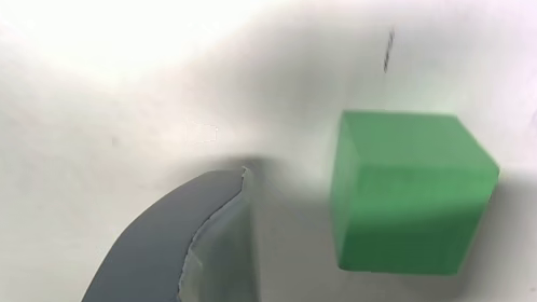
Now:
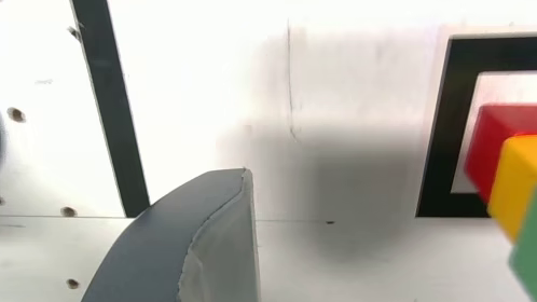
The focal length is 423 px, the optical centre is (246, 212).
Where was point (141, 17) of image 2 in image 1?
out of view
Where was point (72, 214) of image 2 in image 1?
out of view
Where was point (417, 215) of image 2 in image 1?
out of view
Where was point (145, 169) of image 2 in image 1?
out of view
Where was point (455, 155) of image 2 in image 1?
out of view
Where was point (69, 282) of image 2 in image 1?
out of view
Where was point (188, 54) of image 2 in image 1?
out of view
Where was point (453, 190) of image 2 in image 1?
out of view
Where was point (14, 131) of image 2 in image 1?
out of view
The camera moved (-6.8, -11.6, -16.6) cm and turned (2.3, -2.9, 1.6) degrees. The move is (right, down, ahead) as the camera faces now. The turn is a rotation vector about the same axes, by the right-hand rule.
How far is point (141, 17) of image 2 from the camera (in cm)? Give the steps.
Match in image 1: out of view, so can't triangulate
Estimated depth ~ 21.5 cm
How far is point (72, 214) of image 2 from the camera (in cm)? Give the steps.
Match in image 1: out of view, so can't triangulate
Estimated depth ~ 28.7 cm
